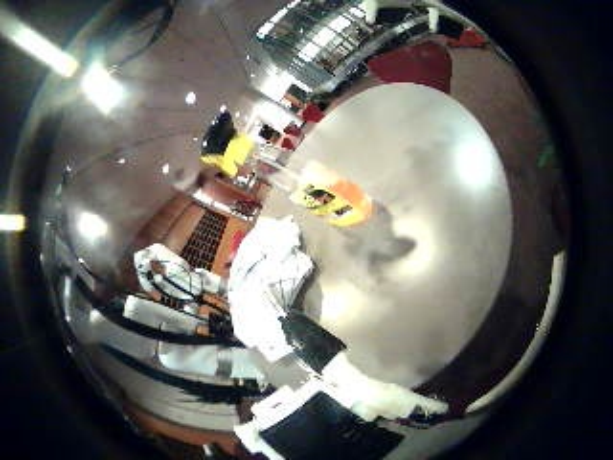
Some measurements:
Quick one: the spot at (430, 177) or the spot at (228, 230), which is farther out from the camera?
spot at (228, 230)
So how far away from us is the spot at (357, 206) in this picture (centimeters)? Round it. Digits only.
17
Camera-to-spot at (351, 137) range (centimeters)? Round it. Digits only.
32
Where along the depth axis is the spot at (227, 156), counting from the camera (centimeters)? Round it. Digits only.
14
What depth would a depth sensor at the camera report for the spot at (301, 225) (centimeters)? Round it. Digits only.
35
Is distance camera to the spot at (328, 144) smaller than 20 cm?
no
